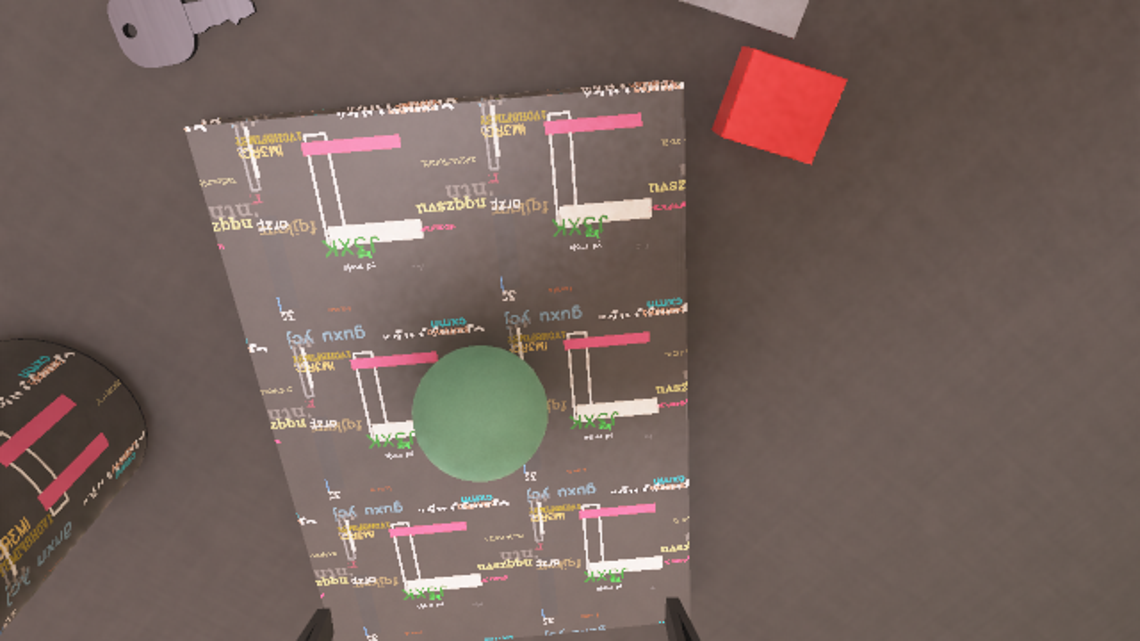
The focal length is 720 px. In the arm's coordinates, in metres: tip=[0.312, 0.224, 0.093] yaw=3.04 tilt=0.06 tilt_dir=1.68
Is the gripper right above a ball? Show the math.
Ball: at (480, 413)
Spot straight below the gripper: (508, 433)
Gap right in the image ~ -0.008 m
Gap up in the image ~ 0.007 m
Image right, in the arm's axes = (cos(yaw), sin(yaw)) = (cos(3.04), sin(3.04)) = (-0.995, 0.101)
Image up, in the arm's axes = (-sin(yaw), cos(yaw)) = (-0.101, -0.995)
Move = gap right * image right + gap up * image up = -0.008 * (-0.995, 0.101) + 0.007 * (-0.101, -0.995) = (0.007, -0.008) m
Target = tip + move = (0.312, 0.224) + (0.007, -0.008) = (0.319, 0.216) m
Distance to move = sqrt(0.007**2 + (-0.008)**2) = 0.011 m
Lined up (within 0.02 m)? 0.011 < 0.02, so yes
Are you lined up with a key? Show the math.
Key: at (170, 27)
Spot straight below the gripper: (508, 433)
Gap right in the image ~ -0.095 m
Gap up in the image ~ 0.109 m
Image right, in the arm's axes = (cos(yaw), sin(yaw)) = (cos(3.04), sin(3.04)) = (-0.995, 0.101)
Image up, in the arm's axes = (-sin(yaw), cos(yaw)) = (-0.101, -0.995)
Move = gap right * image right + gap up * image up = -0.095 * (-0.995, 0.101) + 0.109 * (-0.101, -0.995) = (0.084, -0.118) m
Target = tip + move = (0.312, 0.224) + (0.084, -0.118) = (0.396, 0.106) m
Distance to move = sqrt(0.084**2 + (-0.118)**2) = 0.145 m
Lined up (within 0.02 m)? 0.145 >= 0.02, so no
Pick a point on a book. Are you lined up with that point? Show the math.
Book: at (444, 269)
Spot straight below the gripper: (508, 433)
Gap right in the image ~ -0.020 m
Gap up in the image ~ 0.037 m
Image right, in the arm's axes = (cos(yaw), sin(yaw)) = (cos(3.04), sin(3.04)) = (-0.995, 0.101)
Image up, in the arm's axes = (-sin(yaw), cos(yaw)) = (-0.101, -0.995)
Move = gap right * image right + gap up * image up = -0.020 * (-0.995, 0.101) + 0.037 * (-0.101, -0.995) = (0.016, -0.039) m
Target = tip + move = (0.312, 0.224) + (0.016, -0.039) = (0.328, 0.185) m
Distance to move = sqrt(0.016**2 + (-0.039)**2) = 0.042 m
Lined up (within 0.02 m)? 0.042 >= 0.02, so no
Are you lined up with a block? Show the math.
Block: at (777, 105)
Spot straight below the gripper: (508, 433)
Gap right in the image ~ 0.083 m
Gap up in the image ~ 0.087 m
Image right, in the arm's axes = (cos(yaw), sin(yaw)) = (cos(3.04), sin(3.04)) = (-0.995, 0.101)
Image up, in the arm's axes = (-sin(yaw), cos(yaw)) = (-0.101, -0.995)
Move = gap right * image right + gap up * image up = 0.083 * (-0.995, 0.101) + 0.087 * (-0.101, -0.995) = (-0.091, -0.078) m
Target = tip + move = (0.312, 0.224) + (-0.091, -0.078) = (0.221, 0.146) m
Distance to move = sqrt((-0.091)**2 + (-0.078)**2) = 0.120 m
Lined up (within 0.02 m)? 0.120 >= 0.02, so no
